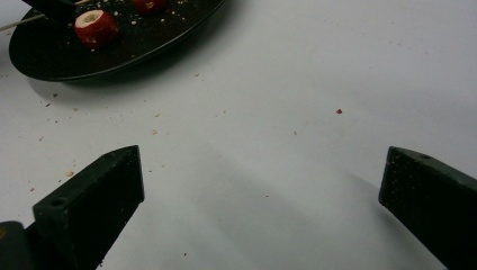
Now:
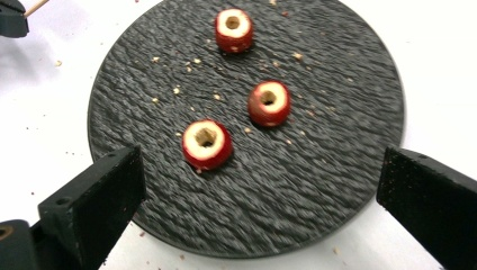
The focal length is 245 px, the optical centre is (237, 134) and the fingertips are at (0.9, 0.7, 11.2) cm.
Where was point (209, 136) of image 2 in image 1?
[94, 16]
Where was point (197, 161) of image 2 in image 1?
[82, 31]
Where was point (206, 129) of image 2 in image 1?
[93, 13]
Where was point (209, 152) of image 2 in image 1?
[91, 22]
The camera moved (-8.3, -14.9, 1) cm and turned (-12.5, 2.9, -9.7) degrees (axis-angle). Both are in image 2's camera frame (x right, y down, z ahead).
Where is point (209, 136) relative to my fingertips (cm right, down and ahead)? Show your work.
In image 1: (94, 16)
Lens distortion: small
With the camera's turn undone = (94, 16) rotated by (12.5, -2.9, 9.7) degrees = (83, -94)
Disparity in y = -94 − 136 = -230 px
Pixels from centre = -94 − 134 = -228 px
Depth = (focal length × move down − pixels from centre × move ahead) ÷ disparity = (245 × (-14.9) − (-228) × 1) ÷ (-230) = (-3650.5 − (-228)) ÷ (-230) = -3422.5 ÷ (-230) = 14.9 cm
Right of the camera = (x − centre x) × depth ÷ focal length = (209 − 237) × 14.9 ÷ 245 = -1.7 cm
Down from the camera = (y − centre y) × depth ÷ focal length = (136 − 134) × 14.9 ÷ 245 = 0.1 cm
From the fingertips = (right, down, depth) − fingertips = (-1.7, 0.1, 14.9) − (0.9, 0.7, 11.2) = (-2.6, -0.6, 3.7) cm
Between the fingers? no
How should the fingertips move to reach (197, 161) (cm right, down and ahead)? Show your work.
In image 1: (82, 31)
Lens distortion: small
With the camera's turn undone = (82, 31) rotated by (12.5, -2.9, 9.7) degrees = (68, -77)
Disparity in y = -77 − 161 = -238 px
Pixels from centre = -77 − 134 = -211 px
Depth = (focal length × move down − pixels from centre × move ahead) ÷ disparity = (245 × (-14.9) − (-211) × 1) ÷ (-238) = (-3650.5 − (-211)) ÷ (-238) = -3439.5 ÷ (-238) = 14.5 cm
Right of the camera = (x − centre x) × depth ÷ focal length = (197 − 237) × 14.5 ÷ 245 = -2.4 cm
Down from the camera = (y − centre y) × depth ÷ focal length = (161 − 134) × 14.5 ÷ 245 = 1.6 cm
From the fingertips = (right, down, depth) − fingertips = (-2.4, 1.6, 14.5) − (0.9, 0.7, 11.2) = (-3.3, 0.9, 3.3) cm
Between the fingers? no
